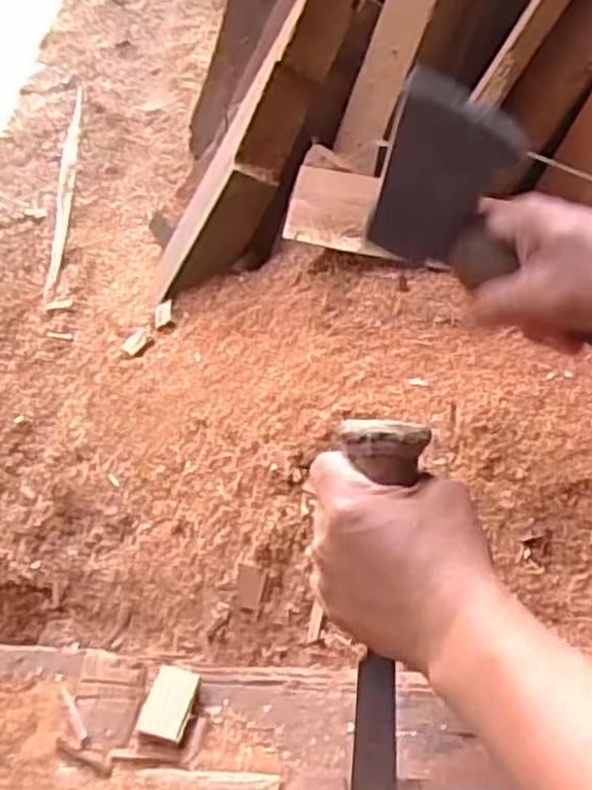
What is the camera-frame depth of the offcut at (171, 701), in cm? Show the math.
Edge pixels: (183, 668), (156, 741)
True span across the view ≈ 5.0 cm
Span in pixels = sqrt((183 - 156)^2 + (741 - 668)^2) = 78 px
Focal length ≈ 780 px
Distance from the camera = focal length * true span / span in pixels = 780 * 5.0 / 78 = 50.0 cm
